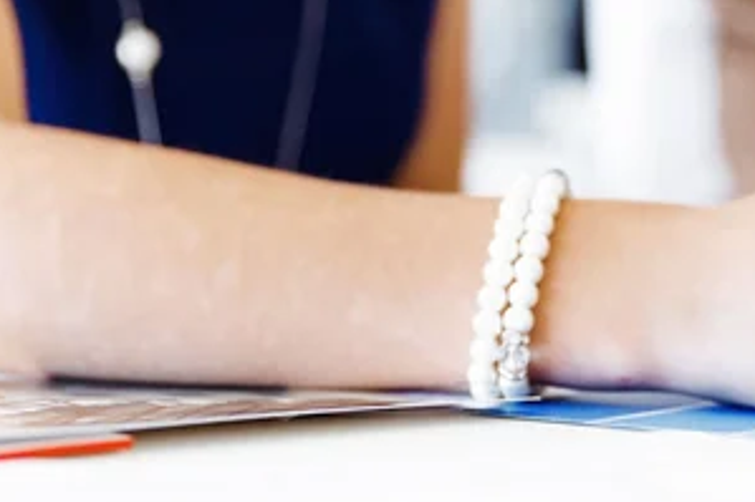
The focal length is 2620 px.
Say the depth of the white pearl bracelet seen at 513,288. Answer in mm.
754mm.
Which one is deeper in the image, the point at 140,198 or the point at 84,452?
The point at 140,198.
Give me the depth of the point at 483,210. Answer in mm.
774mm.
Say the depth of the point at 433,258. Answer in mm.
765mm.
